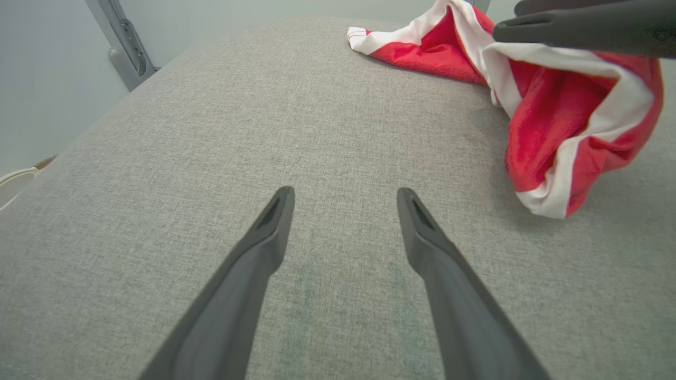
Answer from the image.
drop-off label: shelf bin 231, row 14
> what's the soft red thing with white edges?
a piece of fabric
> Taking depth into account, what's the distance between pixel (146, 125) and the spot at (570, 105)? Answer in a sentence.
The real-world distance between pixel (146, 125) and the spot at (570, 105) is approximately 30.0 cm.
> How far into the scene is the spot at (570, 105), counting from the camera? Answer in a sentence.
The distance between the lens and the spot at (570, 105) is 13.5 cm.
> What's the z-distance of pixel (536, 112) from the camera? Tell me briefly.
The scene depth at pixel (536, 112) is 14.2 cm.
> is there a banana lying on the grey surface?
no, there's no banana on it.
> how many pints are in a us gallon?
there are 8 pints in a us gallon.
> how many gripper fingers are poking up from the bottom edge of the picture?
two
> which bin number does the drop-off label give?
the label gives bin 231.
